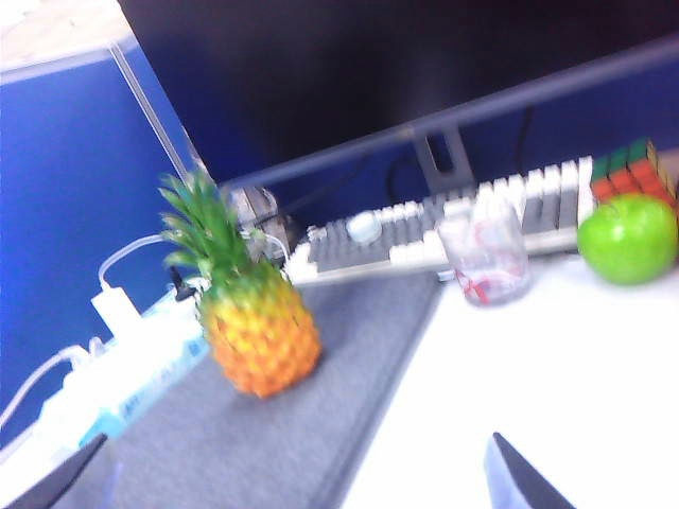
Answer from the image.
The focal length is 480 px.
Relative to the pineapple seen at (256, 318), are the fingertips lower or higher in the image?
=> The fingertips are lower in the image.
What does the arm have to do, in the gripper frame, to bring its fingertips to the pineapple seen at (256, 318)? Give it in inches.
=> In the end effector's own frame, reaching the pineapple seen at (256, 318) takes a move of 3.1 inches left, 7.9 inches down and 11.1 inches forward.
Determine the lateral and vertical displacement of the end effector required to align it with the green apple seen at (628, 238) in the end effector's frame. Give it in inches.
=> Aligning the claw with the green apple seen at (628, 238) in the tool frame takes 9.6 inches right and 4.8 inches down.
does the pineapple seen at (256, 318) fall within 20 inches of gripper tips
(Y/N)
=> Y
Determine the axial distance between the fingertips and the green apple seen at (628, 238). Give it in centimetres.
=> 30.1 centimetres along the approach axis.
